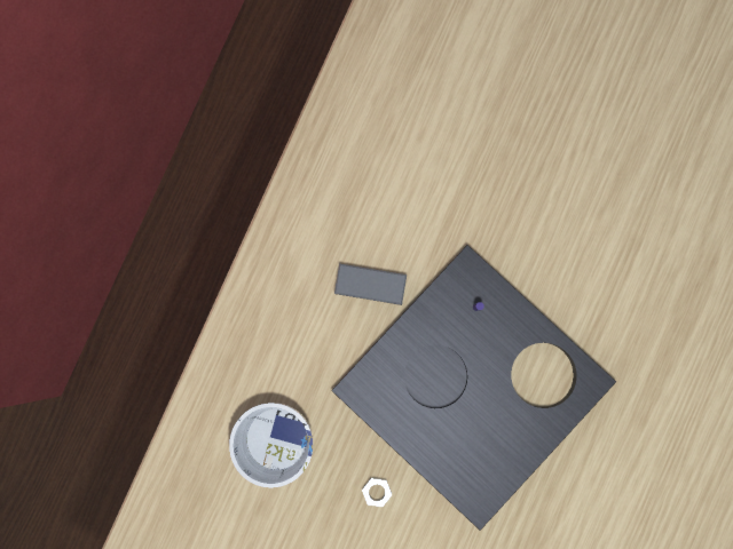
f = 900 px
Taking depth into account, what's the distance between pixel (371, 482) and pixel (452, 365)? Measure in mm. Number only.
106
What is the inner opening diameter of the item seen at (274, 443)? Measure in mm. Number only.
54
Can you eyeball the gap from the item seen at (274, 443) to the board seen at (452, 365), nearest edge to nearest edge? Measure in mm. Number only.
28
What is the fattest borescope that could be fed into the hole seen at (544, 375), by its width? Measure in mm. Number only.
49
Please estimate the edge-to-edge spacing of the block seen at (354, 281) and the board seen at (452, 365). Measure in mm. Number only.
5
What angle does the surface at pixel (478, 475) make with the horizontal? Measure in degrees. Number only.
0
